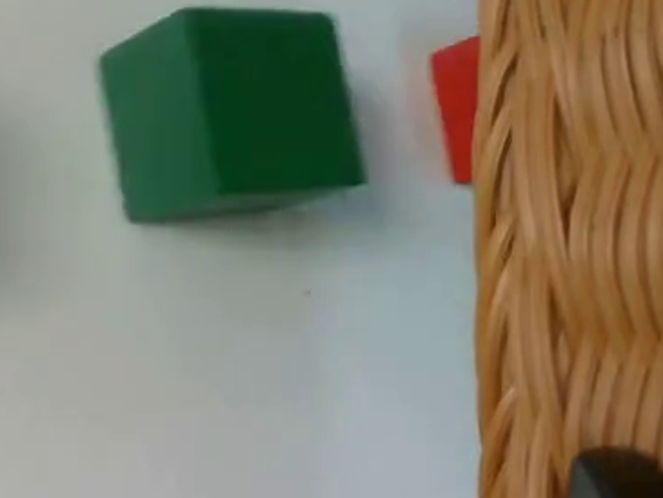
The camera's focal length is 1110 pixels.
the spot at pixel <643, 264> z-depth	106 mm
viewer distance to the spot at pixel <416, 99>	404 mm
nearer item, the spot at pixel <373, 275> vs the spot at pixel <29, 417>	the spot at pixel <29, 417>
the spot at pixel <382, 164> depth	388 mm
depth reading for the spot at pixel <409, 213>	392 mm
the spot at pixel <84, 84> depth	321 mm
